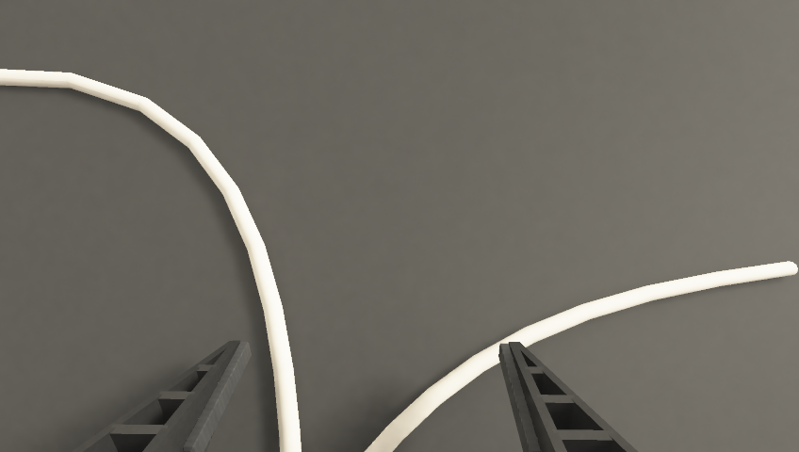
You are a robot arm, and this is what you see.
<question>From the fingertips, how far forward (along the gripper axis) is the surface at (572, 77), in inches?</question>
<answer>Around 4.5in.</answer>
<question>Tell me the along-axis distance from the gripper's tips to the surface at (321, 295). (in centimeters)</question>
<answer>Around 2.3cm.</answer>
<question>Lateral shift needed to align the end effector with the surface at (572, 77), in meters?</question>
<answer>0.078m to the right.</answer>
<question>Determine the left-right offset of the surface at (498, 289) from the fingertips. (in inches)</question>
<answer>1.4in to the right.</answer>
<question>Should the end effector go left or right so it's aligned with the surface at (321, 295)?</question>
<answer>Left.</answer>
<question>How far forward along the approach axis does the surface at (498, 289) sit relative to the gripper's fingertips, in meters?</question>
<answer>Around 0.032m.</answer>
